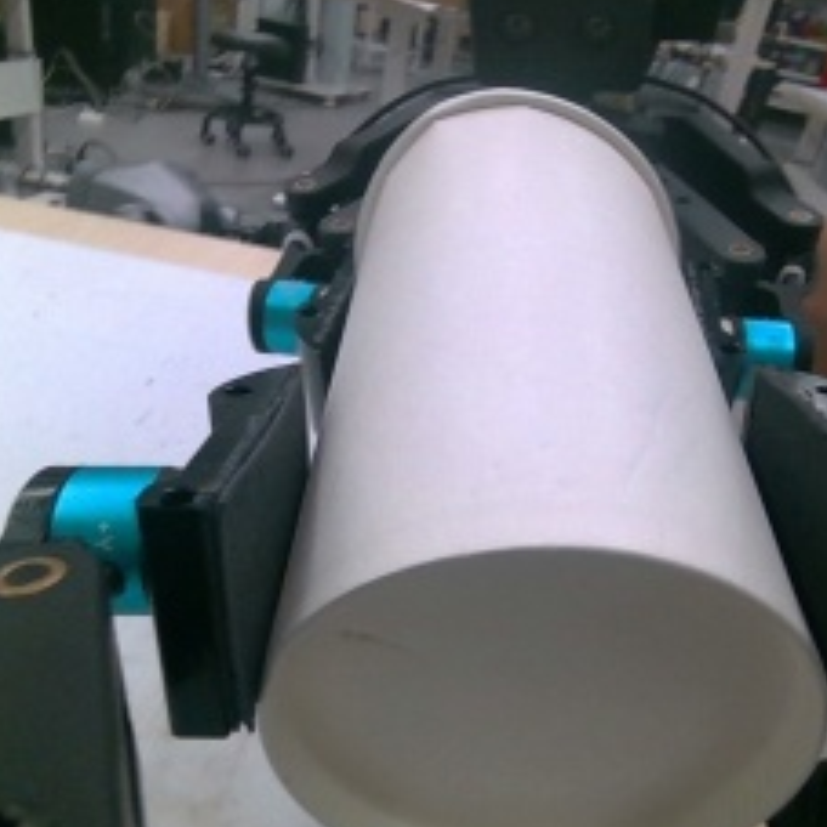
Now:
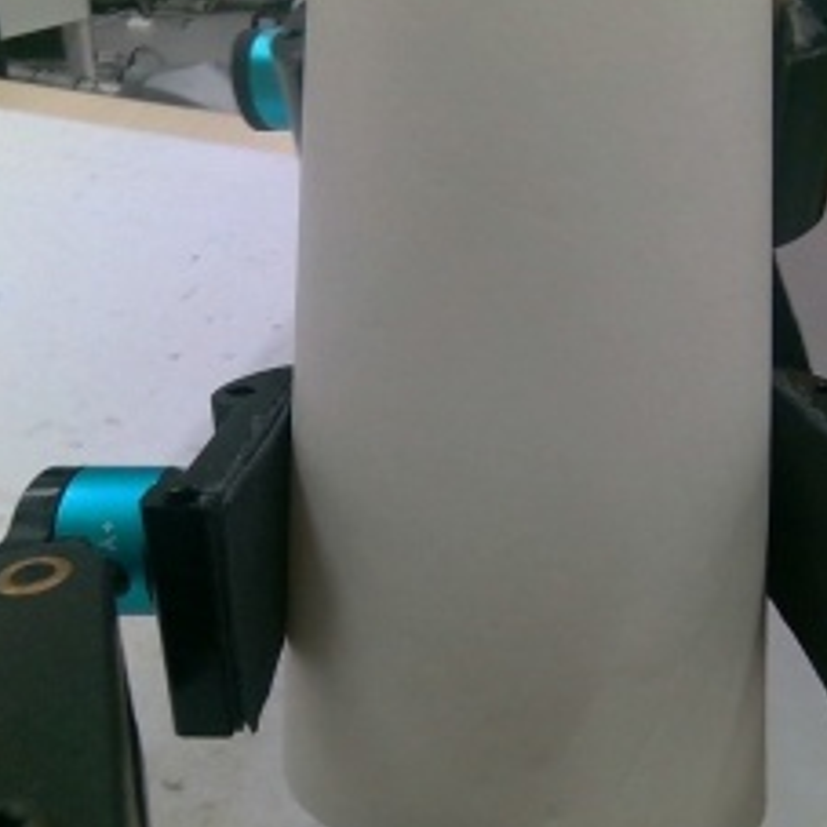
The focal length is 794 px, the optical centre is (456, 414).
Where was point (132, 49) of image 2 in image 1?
[83, 142]
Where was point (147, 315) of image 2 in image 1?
[102, 438]
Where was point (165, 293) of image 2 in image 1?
[120, 416]
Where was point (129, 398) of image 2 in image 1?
hidden
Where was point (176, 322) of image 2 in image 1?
[130, 446]
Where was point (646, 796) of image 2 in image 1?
out of view
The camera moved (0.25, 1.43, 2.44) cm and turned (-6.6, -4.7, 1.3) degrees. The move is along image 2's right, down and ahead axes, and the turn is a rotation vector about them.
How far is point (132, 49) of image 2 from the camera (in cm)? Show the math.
In image 1: (83, 142)
Lens distortion: small
With the camera's turn undone = (83, 142) rotated by (6.6, 4.7, -1.3) degrees = (138, 55)
Parallax in x = 138 − 132 = 6 px, too small to triangulate
Estimated depth ≈ 283.9 cm
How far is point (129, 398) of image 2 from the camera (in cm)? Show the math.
In image 1: hidden, so can't triangulate
Estimated depth ≈ 27.1 cm
